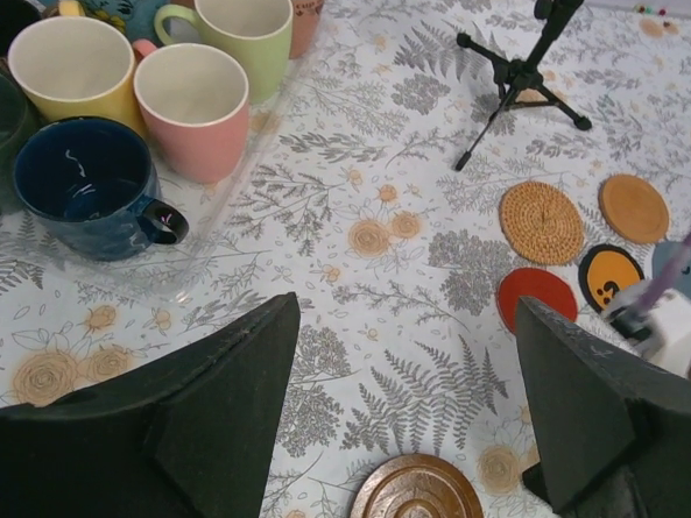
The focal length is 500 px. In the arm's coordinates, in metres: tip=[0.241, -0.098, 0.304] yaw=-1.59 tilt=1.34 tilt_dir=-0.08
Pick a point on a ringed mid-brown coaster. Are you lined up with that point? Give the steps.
Ringed mid-brown coaster: at (418, 488)
Spot straight below the gripper: (315, 423)
Offset right in the picture ≈ 0.085 m
Offset up in the picture ≈ -0.046 m
Picture right, in the arm's axes = (cos(yaw), sin(yaw)) = (cos(-1.59), sin(-1.59)) = (-0.019, -1.000)
Picture up, in the arm's axes = (-sin(yaw), cos(yaw)) = (1.000, -0.019)
Move = offset right × picture right + offset up × picture up = 0.085 × (-0.019, -1.000) + (-0.046) × (1.000, -0.019) = (-0.048, -0.084) m
Target = tip + move = (0.241, -0.098) + (-0.048, -0.084) = (0.193, -0.182) m
Length of the move = √((-0.048)² + (-0.084)²) = 0.097 m
Lined up (within 0.02 m)? 0.097 ≥ 0.02, so no
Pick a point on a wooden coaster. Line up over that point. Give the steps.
Wooden coaster: at (538, 214)
Spot straight below the gripper: (315, 423)
Offset right in the picture ≈ 0.221 m
Offset up in the picture ≈ 0.222 m
Picture right, in the arm's axes = (cos(yaw), sin(yaw)) = (cos(-1.59), sin(-1.59)) = (-0.019, -1.000)
Picture up, in the arm's axes = (-sin(yaw), cos(yaw)) = (1.000, -0.019)
Move = offset right × picture right + offset up × picture up = 0.221 × (-0.019, -1.000) + 0.222 × (1.000, -0.019) = (0.218, -0.225) m
Target = tip + move = (0.241, -0.098) + (0.218, -0.225) = (0.459, -0.323) m
Length of the move = √(0.218² + (-0.225)²) = 0.313 m
Already lined up (within 0.02 m)? 0.313 ≥ 0.02, so no
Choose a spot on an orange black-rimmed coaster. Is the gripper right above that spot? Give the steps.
Orange black-rimmed coaster: at (611, 272)
Spot straight below the gripper: (315, 423)
Offset right in the picture ≈ 0.301 m
Offset up in the picture ≈ 0.164 m
Picture right, in the arm's axes = (cos(yaw), sin(yaw)) = (cos(-1.59), sin(-1.59)) = (-0.019, -1.000)
Picture up, in the arm's axes = (-sin(yaw), cos(yaw)) = (1.000, -0.019)
Move = offset right × picture right + offset up × picture up = 0.301 × (-0.019, -1.000) + 0.164 × (1.000, -0.019) = (0.158, -0.304) m
Target = tip + move = (0.241, -0.098) + (0.158, -0.304) = (0.399, -0.402) m
Length of the move = √(0.158² + (-0.304)²) = 0.343 m
Lined up (within 0.02 m)? 0.343 ≥ 0.02, so no
